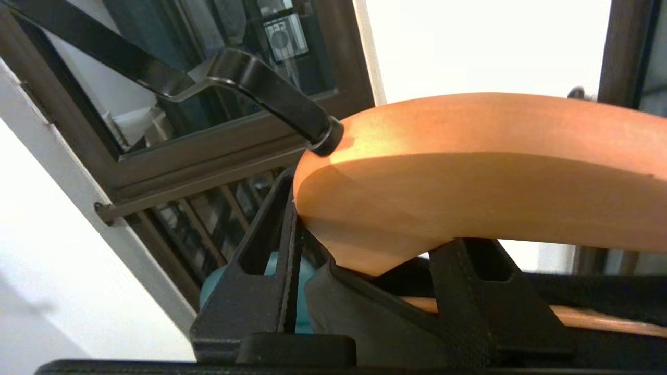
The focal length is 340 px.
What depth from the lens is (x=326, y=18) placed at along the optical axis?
0.776 m

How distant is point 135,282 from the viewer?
0.998 meters

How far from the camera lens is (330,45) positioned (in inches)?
31.80

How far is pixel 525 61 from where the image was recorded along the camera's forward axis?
0.690 metres

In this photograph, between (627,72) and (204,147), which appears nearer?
(627,72)

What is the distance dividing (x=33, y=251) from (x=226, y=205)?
521mm

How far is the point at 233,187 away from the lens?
0.952 metres

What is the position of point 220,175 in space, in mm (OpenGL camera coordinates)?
(-302, 43, -904)

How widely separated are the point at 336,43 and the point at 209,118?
0.391 meters

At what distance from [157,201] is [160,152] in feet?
0.439

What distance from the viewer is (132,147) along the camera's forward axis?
921mm

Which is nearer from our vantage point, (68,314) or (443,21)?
(443,21)

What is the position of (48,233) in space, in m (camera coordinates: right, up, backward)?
(-0.753, -0.109, -0.888)

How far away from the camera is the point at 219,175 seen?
904mm

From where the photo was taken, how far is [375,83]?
818 millimetres

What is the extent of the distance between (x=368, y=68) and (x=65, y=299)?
1101 millimetres

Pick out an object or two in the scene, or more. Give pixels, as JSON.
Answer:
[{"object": "wooden hanger", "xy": [468, 171]}]

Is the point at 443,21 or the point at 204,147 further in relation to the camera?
the point at 204,147
